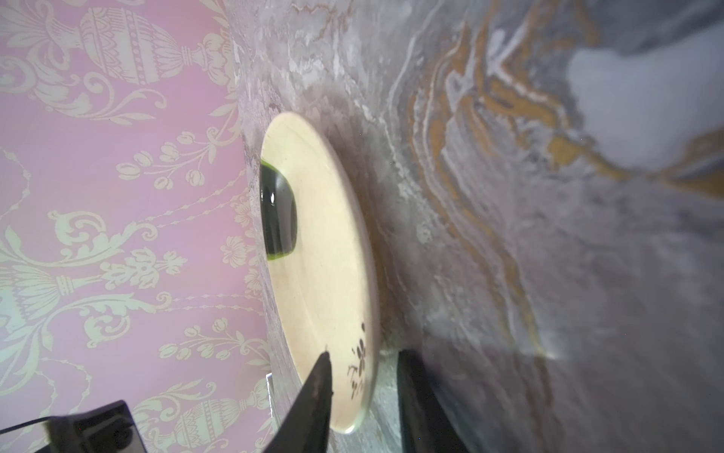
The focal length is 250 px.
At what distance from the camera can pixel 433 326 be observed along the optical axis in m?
0.082

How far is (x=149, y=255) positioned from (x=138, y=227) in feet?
0.135

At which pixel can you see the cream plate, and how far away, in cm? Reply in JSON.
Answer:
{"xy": [321, 255], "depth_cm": 14.5}

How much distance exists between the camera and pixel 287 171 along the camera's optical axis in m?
0.159

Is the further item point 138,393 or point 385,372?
point 138,393

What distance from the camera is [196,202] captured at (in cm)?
39.1

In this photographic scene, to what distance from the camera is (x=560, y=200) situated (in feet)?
0.160

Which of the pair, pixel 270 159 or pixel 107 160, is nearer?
pixel 270 159

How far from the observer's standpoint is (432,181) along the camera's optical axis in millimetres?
74

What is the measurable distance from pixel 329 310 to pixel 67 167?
1.315ft

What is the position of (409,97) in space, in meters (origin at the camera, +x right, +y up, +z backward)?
(0.014, 0.036, -0.078)

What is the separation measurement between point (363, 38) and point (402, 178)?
0.051m

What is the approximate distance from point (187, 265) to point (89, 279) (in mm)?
109

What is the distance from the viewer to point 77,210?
1.062 ft

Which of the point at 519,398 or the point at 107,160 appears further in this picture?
the point at 107,160

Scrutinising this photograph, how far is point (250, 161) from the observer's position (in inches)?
12.36

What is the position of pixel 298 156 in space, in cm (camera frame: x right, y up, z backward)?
(-3.4, 3.3, -13.7)

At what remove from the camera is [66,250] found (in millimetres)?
324
